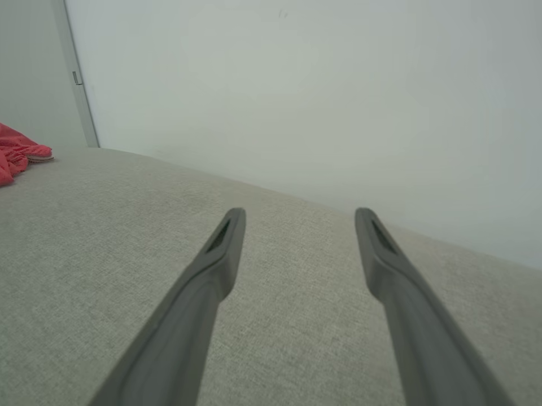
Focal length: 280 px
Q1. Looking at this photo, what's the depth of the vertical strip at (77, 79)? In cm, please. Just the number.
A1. 82.7

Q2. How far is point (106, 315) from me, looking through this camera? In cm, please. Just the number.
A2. 20.0

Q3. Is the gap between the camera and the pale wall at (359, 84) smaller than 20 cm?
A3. No.

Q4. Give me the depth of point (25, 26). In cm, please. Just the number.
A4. 69.7

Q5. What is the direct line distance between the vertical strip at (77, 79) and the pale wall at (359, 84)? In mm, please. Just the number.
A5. 818

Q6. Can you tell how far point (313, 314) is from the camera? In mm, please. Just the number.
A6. 201

